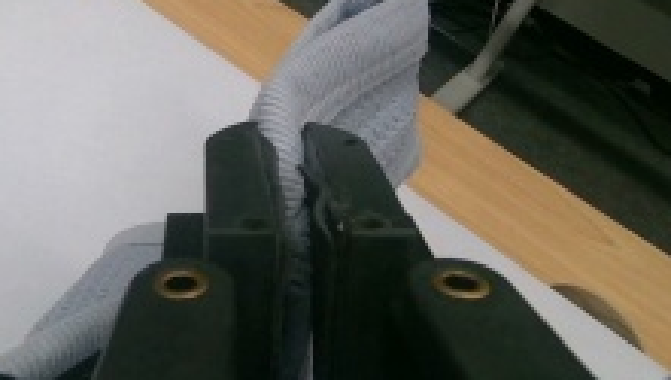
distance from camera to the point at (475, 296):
7.4 centimetres.
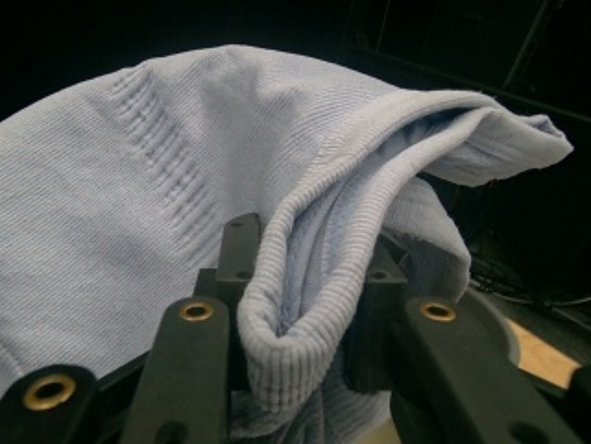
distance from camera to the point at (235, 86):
11.2 centimetres.
